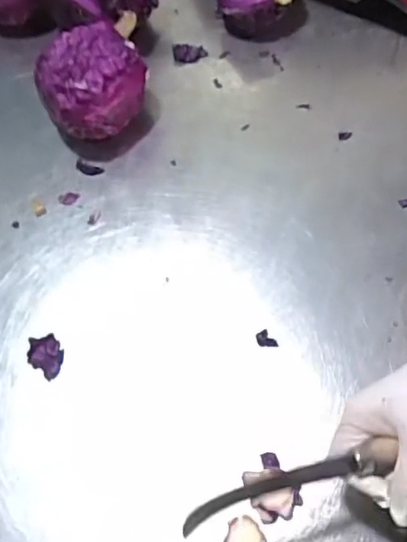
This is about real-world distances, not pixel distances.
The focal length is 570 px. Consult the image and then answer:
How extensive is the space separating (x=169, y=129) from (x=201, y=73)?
0.256ft

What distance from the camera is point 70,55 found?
0.501 m

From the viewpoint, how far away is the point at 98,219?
1.753 ft

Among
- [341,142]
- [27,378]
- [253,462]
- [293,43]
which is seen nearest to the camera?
[253,462]

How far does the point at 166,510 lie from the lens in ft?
1.391

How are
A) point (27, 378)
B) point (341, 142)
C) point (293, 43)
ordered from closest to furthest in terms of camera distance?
point (27, 378)
point (341, 142)
point (293, 43)

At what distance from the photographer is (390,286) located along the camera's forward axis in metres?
0.486

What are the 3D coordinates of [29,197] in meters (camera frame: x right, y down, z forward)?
(-0.167, -0.071, 0.551)

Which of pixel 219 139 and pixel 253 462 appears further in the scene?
pixel 219 139

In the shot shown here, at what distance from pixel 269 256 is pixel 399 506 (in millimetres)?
240

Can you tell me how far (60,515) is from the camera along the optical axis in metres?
0.432

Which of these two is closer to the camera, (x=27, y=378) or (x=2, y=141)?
(x=27, y=378)

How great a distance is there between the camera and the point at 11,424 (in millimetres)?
463

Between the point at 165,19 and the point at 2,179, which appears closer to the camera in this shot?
the point at 2,179

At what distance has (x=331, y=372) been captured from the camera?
460mm

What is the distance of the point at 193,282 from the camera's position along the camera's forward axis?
0.498m

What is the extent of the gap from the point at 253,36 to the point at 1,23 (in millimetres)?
275

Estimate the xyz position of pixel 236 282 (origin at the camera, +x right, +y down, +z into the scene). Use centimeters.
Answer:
(2.9, 1.0, 49.6)

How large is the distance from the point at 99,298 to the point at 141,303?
3.8 centimetres

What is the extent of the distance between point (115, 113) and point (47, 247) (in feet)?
0.460

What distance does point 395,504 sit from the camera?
1.085ft

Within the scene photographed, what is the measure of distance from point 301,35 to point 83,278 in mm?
355

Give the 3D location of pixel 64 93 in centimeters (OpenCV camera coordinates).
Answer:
(-12.2, -15.7, 50.9)
